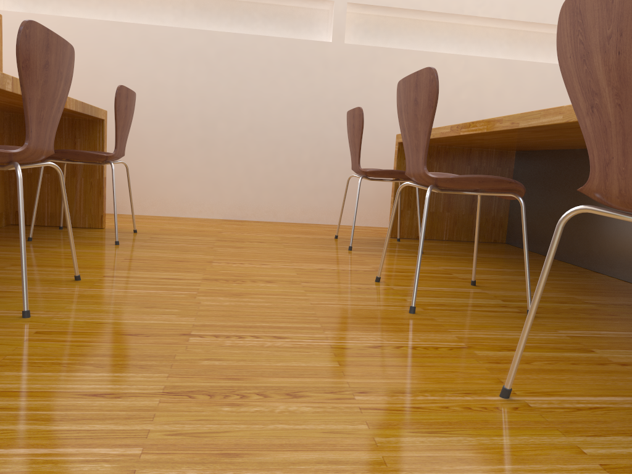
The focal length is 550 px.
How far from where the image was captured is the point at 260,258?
7.43ft

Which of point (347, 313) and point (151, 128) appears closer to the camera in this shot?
point (347, 313)

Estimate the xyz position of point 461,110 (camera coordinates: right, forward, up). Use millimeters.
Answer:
(1004, 3780, 876)

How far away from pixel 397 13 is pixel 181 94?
1579mm

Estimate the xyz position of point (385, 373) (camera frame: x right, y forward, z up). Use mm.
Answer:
(137, 1079, -270)

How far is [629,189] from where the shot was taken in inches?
29.9

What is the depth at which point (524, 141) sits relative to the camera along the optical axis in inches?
94.1

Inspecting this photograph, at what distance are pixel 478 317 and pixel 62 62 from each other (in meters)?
1.33

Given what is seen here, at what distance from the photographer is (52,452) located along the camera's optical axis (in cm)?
72

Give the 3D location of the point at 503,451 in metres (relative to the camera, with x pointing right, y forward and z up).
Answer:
(0.28, 0.80, -0.31)

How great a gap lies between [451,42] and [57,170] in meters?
3.15

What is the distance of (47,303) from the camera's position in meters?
1.41

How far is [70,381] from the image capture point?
0.95 m

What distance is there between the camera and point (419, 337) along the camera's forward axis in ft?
4.35

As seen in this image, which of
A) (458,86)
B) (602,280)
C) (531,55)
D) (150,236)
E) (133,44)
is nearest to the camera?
(602,280)

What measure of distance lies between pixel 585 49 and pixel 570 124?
32.0 inches

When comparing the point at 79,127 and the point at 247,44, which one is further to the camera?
the point at 247,44

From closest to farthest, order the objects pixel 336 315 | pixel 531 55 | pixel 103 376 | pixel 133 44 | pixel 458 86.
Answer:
1. pixel 103 376
2. pixel 336 315
3. pixel 133 44
4. pixel 458 86
5. pixel 531 55

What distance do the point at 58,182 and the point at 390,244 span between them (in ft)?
5.74

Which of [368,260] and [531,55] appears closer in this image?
[368,260]

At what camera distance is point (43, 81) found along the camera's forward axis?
4.41 ft

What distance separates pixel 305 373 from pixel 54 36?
104 centimetres

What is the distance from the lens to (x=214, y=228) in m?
3.18
